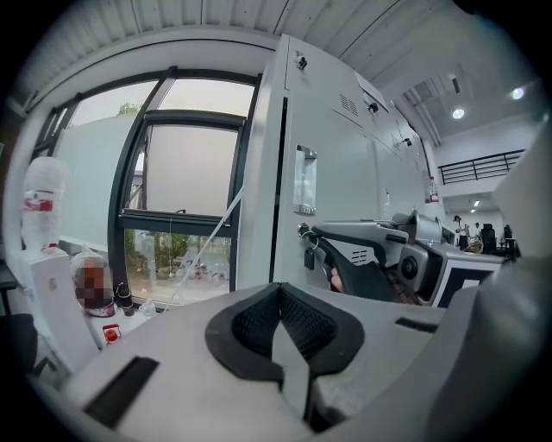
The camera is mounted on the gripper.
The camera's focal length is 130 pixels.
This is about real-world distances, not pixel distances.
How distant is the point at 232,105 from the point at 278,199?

approx. 122.8 cm

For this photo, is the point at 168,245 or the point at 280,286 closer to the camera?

the point at 280,286

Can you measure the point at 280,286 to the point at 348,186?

approx. 25.1 cm

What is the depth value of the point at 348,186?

approx. 25.6 cm

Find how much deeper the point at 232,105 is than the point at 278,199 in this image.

approx. 66.9 cm

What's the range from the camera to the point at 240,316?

approx. 6.0 cm

